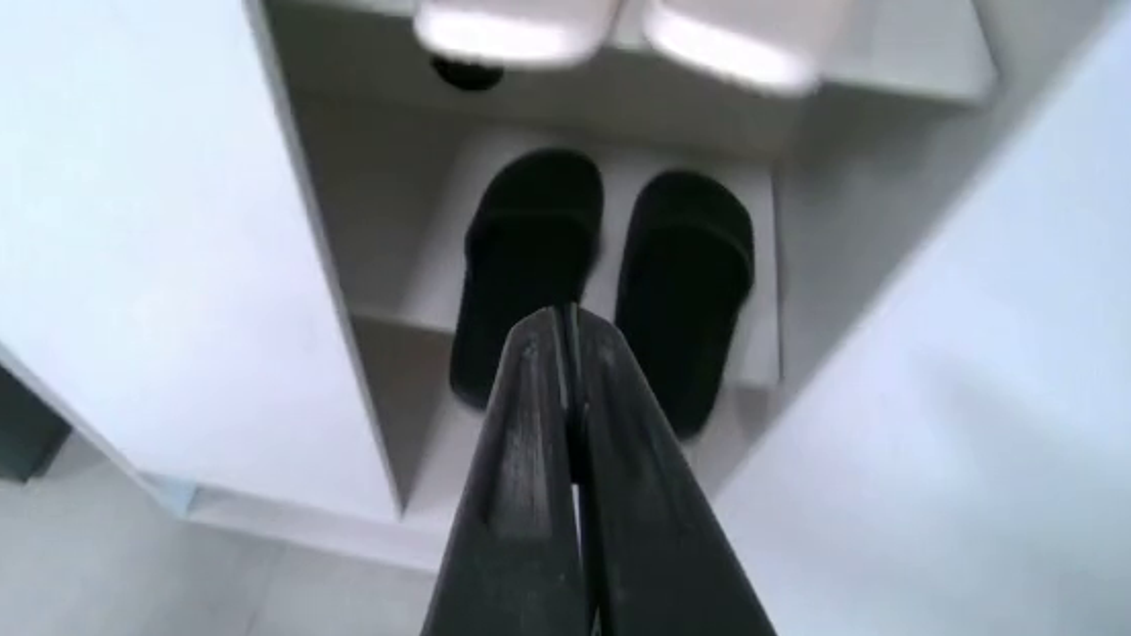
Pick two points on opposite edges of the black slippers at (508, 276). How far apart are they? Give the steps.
Actual span ≈ 8.2 cm
Opposite edges: (465, 271), (583, 286)
Span in pixels = √((583 − 465)² + (286 − 271)²) = 119 px
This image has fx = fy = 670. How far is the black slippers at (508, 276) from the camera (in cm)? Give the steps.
Distance = focal length × actual span / span in pixels = 670 × 8.2 / 119 = 46.2 cm
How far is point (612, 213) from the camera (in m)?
0.51
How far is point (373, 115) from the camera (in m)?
0.55
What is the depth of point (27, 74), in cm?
21.0
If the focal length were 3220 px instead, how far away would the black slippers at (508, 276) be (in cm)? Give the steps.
Distance = focal length × actual span / span in pixels = 3220 × 8.2 / 119 = 221.9 cm
